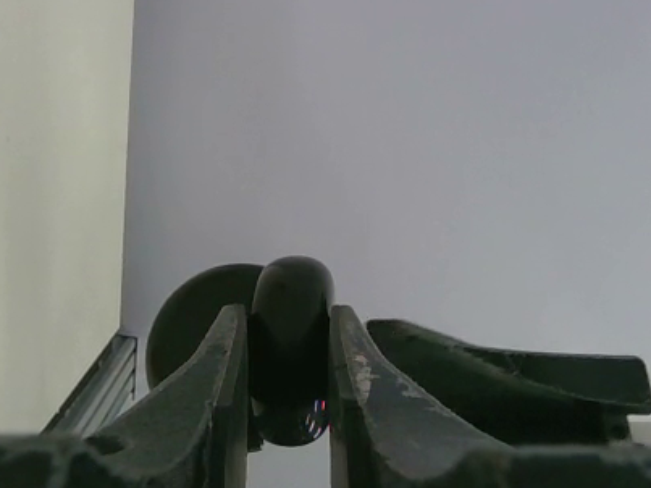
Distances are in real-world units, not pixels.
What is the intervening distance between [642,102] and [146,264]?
1.989ft

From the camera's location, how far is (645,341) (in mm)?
791

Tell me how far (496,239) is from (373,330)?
0.59 metres

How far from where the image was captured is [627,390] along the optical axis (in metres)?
0.24

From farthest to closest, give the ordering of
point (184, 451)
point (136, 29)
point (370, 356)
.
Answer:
point (136, 29) → point (370, 356) → point (184, 451)

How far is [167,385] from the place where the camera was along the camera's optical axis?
9.4cm

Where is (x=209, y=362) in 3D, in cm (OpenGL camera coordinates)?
(-1.9, -1.9, -10.3)

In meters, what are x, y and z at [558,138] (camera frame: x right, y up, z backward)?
(0.265, 0.121, -0.726)

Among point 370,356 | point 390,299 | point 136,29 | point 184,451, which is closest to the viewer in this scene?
point 184,451

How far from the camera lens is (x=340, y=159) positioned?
2.412 feet

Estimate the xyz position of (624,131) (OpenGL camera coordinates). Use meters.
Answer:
(0.339, 0.128, -0.724)

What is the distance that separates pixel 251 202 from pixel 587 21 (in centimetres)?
42.7

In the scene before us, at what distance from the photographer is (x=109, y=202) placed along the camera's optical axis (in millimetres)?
629

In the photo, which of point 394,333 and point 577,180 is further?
point 577,180

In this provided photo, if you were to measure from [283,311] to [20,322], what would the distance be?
0.38 metres

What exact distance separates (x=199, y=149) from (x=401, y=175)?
0.780ft

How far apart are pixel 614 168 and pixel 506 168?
0.12m

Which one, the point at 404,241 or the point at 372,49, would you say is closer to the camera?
the point at 372,49

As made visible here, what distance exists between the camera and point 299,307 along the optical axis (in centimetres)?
14.2

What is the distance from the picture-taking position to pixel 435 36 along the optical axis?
0.70 m

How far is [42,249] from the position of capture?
1.553ft

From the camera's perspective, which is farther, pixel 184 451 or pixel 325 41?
pixel 325 41

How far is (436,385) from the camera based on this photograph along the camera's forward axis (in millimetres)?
220
